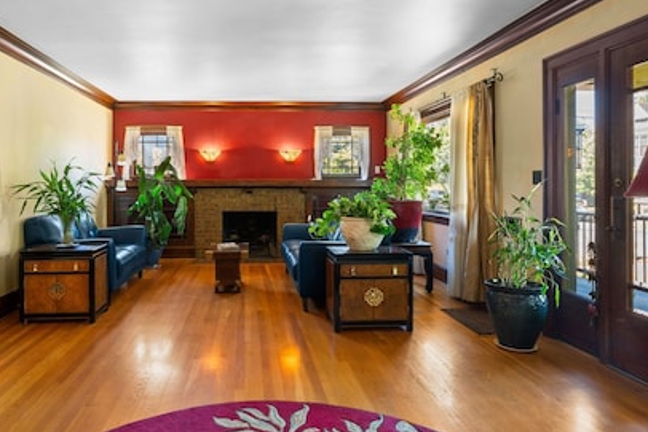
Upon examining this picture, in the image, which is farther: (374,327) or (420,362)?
(374,327)

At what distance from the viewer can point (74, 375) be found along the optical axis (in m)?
2.85

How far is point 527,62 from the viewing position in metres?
4.08

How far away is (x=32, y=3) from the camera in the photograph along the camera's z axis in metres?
3.00

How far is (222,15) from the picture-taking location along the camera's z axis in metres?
3.35

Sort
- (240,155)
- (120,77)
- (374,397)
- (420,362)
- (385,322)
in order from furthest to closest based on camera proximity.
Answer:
(240,155)
(120,77)
(385,322)
(420,362)
(374,397)

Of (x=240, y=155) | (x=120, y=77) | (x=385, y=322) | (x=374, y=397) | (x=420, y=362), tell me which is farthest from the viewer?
(x=240, y=155)

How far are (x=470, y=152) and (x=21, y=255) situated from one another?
14.4 ft

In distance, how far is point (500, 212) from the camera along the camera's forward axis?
14.8ft

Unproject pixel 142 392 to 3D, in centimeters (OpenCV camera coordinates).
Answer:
(-109, 104, 267)

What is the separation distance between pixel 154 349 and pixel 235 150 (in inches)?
184

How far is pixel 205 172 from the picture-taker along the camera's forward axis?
7.45m

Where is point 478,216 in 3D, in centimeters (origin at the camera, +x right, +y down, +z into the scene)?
(145, -3, 467)

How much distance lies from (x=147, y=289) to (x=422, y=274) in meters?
3.55

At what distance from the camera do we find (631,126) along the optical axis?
3173 mm

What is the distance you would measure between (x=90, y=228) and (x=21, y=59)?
6.89 ft

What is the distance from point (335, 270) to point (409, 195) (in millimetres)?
2154

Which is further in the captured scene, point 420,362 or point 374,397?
point 420,362

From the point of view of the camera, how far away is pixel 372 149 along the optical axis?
778 centimetres

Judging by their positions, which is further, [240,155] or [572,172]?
[240,155]

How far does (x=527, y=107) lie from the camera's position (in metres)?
4.12

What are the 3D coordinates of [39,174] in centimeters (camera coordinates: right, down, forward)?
(-313, -45, 458)

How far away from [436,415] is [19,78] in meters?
4.55
